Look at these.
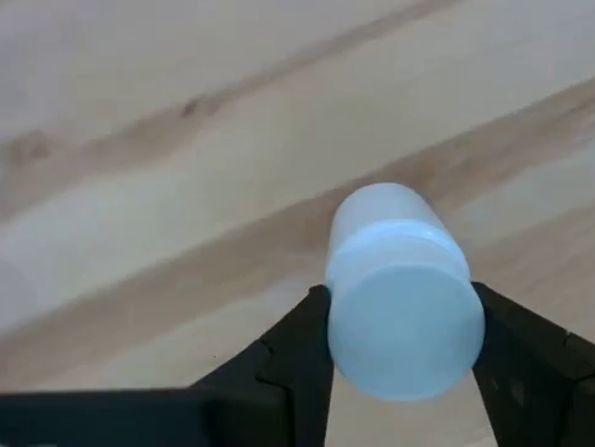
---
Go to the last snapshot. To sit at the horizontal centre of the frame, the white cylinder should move left.
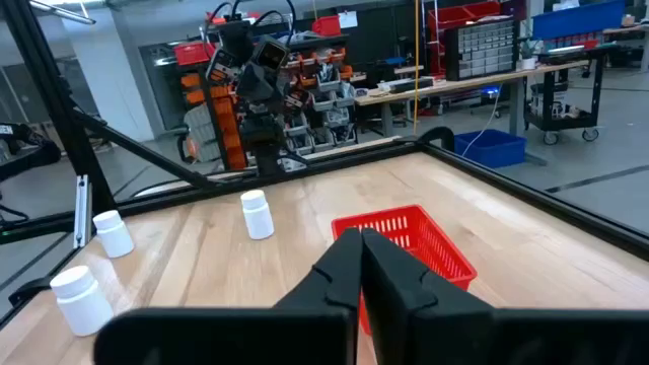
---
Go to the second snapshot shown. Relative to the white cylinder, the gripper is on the right.
